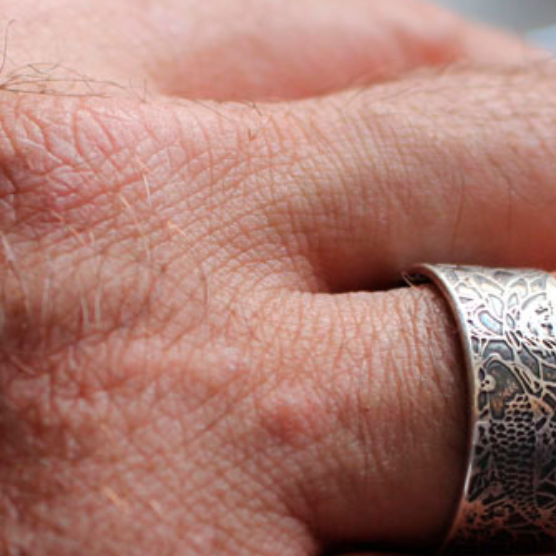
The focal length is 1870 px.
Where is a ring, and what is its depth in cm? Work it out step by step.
Position in the image: (516, 407)
Edges: (510, 271), (526, 550)
Apparent size = sqrt((526 - 510)^2 + (550 - 271)^2) = 279 px
Physical size ≈ 2.2 cm
Distance = focal length * physical size / apparent size = 1870 * 2.2 / 279 = 14.7 cm
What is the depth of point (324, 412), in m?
0.146
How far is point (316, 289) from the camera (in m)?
0.156
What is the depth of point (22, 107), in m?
0.149
